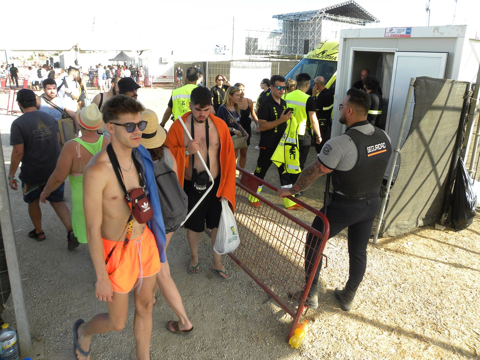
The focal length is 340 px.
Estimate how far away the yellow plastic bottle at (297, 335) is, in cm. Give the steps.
Opposite edges: (307, 319), (291, 347)
Real size ≈ 27.2 cm
Apparent size = sqrt((307 - 291)^2 + (347 - 319)^2) = 32 px
Depth = focal length * real size / apparent size = 340 * 27.2 / 32 = 289.0 cm
